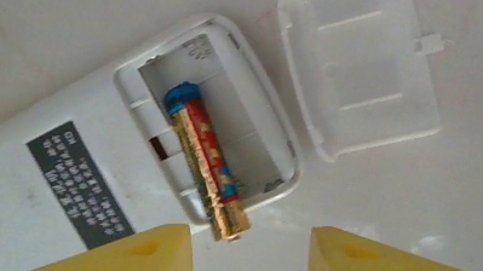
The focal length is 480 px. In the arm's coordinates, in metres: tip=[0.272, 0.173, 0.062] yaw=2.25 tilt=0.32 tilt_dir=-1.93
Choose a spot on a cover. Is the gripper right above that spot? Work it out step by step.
Cover: at (358, 57)
Where the gripper would land: (275, 168)
Error right in the image ~ 0.022 m
Error up in the image ~ 0.031 m
Image right, in the arm's axes = (cos(yaw), sin(yaw)) = (cos(2.25), sin(2.25)) = (-0.628, 0.778)
Image up, in the arm's axes = (-sin(yaw), cos(yaw)) = (-0.778, -0.628)
Move = error right * image right + error up * image up = 0.022 * (-0.628, 0.778) + 0.031 * (-0.778, -0.628) = (-0.038, -0.002) m
Target = tip + move = (0.272, 0.173) + (-0.038, -0.002) = (0.234, 0.171) m
Distance to move = sqrt((-0.038)**2 + (-0.002)**2) = 0.038 m
Lined up (within 0.02 m)? 0.038 >= 0.02, so no
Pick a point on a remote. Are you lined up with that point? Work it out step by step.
Remote: at (6, 192)
Where the gripper would land: (275, 168)
Error right in the image ~ -0.079 m
Error up in the image ~ -0.011 m
Image right, in the arm's axes = (cos(yaw), sin(yaw)) = (cos(2.25), sin(2.25)) = (-0.628, 0.778)
Image up, in the arm's axes = (-sin(yaw), cos(yaw)) = (-0.778, -0.628)
Move = error right * image right + error up * image up = -0.079 * (-0.628, 0.778) + (-0.011) * (-0.778, -0.628) = (0.058, -0.055) m
Target = tip + move = (0.272, 0.173) + (0.058, -0.055) = (0.330, 0.118) m
Distance to move = sqrt(0.058**2 + (-0.055)**2) = 0.080 m
Lined up (within 0.02 m)? 0.080 >= 0.02, so no
